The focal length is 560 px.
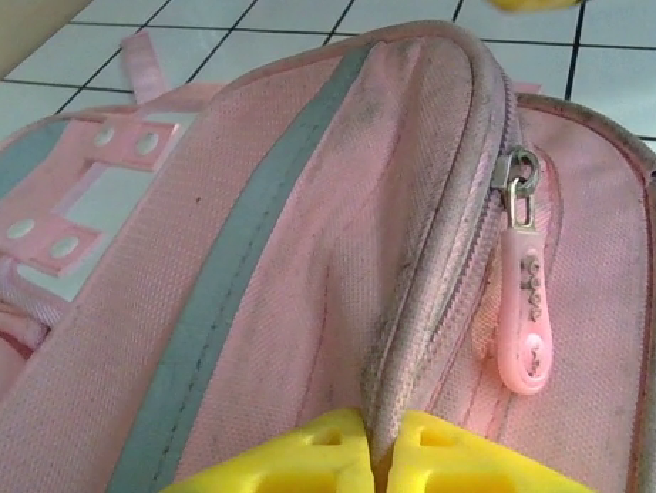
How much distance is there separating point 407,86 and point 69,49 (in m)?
0.52

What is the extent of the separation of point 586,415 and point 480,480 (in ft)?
0.12

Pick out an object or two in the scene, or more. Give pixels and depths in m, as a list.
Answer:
- bag (380,442): 0.079 m

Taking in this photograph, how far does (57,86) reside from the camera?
511mm

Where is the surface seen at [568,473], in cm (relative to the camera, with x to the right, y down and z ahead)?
(4.0, 3.8, 9.2)

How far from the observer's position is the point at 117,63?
0.52 metres

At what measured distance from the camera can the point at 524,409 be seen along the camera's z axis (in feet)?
0.32

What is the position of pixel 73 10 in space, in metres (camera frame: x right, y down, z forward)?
(-0.283, -0.262, 0.634)

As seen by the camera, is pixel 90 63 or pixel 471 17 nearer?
pixel 471 17

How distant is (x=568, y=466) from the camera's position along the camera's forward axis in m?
0.09

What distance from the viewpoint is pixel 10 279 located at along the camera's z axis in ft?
0.74

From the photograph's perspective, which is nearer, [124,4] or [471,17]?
[471,17]

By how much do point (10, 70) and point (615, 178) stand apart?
1.947ft

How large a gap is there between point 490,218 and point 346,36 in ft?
1.36

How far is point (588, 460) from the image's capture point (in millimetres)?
92

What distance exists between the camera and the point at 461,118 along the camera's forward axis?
112mm

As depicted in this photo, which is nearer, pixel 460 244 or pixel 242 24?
pixel 460 244

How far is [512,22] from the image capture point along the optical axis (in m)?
0.44
